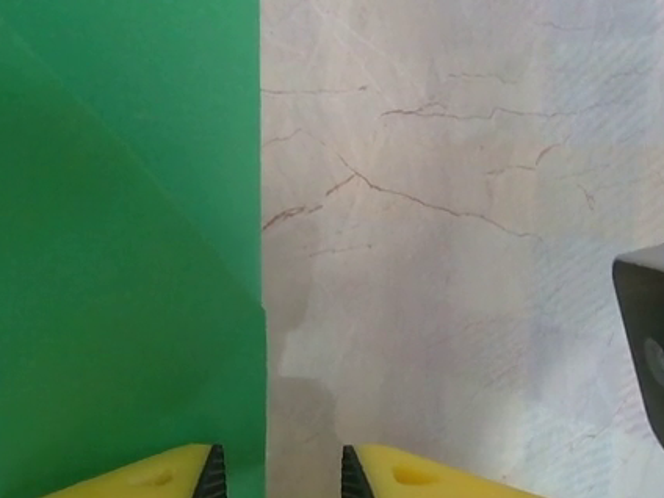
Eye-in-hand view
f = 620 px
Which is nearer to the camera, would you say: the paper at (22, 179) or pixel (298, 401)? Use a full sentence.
Checking the paper at (22, 179) against pixel (298, 401), the one with less depth is the paper at (22, 179).
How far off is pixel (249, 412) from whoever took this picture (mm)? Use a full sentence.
The camera sees pixel (249, 412) at a depth of 108 millimeters.
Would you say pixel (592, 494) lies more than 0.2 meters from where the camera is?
Yes
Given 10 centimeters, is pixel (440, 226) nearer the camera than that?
No
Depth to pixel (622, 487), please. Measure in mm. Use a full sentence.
Pixel (622, 487) lies at roughly 342 millimeters from the camera.
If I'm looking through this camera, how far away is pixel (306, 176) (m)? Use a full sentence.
Relative to the camera, pixel (306, 176) sits at a depth of 0.117 meters.
